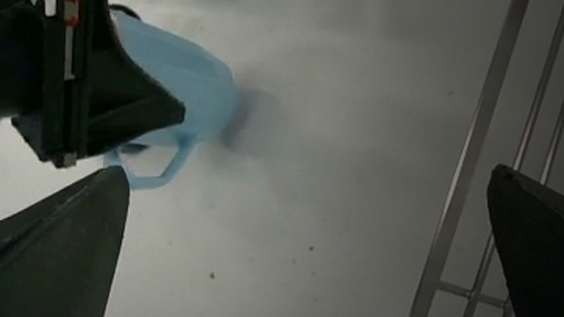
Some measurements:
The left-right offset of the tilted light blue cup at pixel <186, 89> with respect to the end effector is 8.0 centimetres to the left.
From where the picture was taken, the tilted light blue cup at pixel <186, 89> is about 40.5 centimetres away.
